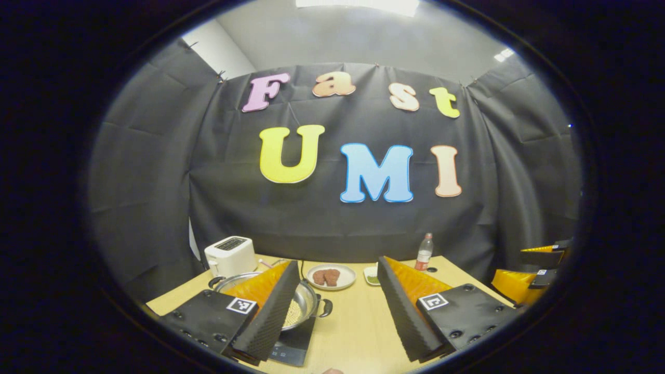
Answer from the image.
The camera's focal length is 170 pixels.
Operator: distance from the spot at pixel (372, 126) to the spot at pixel (425, 119), in cm? Just the number.
Robot: 35.9
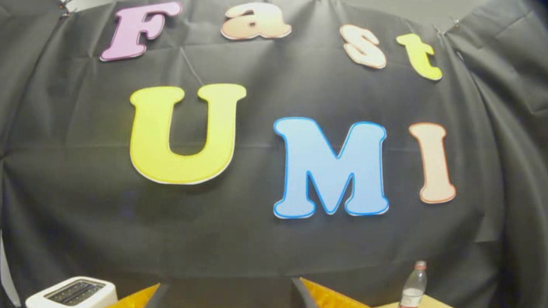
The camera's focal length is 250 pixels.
Operator: distance from the spot at pixel (153, 226) to the toaster at (71, 298), in cm? Just the number.
Robot: 33.1
